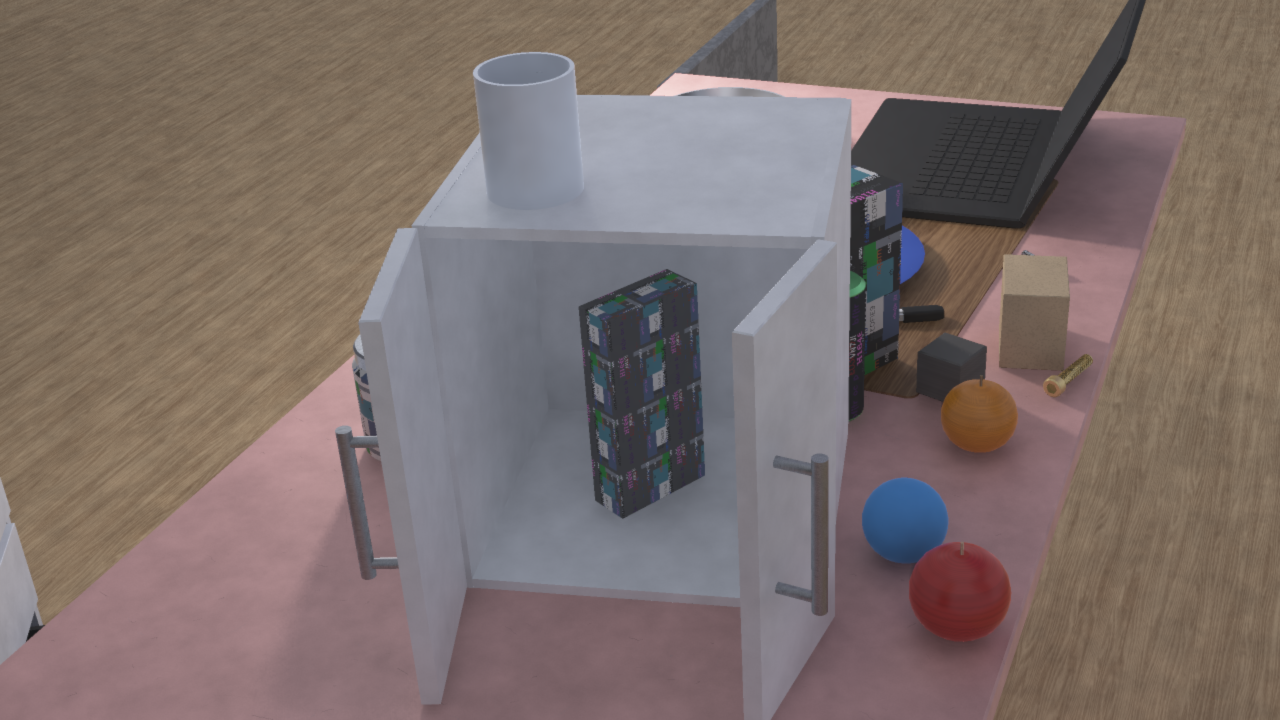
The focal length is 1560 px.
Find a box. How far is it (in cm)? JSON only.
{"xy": [1034, 312], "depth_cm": 144.5}
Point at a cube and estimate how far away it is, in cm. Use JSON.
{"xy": [948, 365], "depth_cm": 140.5}
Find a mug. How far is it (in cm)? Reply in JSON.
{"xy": [529, 130], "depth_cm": 106.3}
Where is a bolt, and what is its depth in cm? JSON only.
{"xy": [1066, 376], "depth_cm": 143.3}
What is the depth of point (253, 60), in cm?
501.8
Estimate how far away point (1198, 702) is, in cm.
223.1
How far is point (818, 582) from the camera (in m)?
1.01
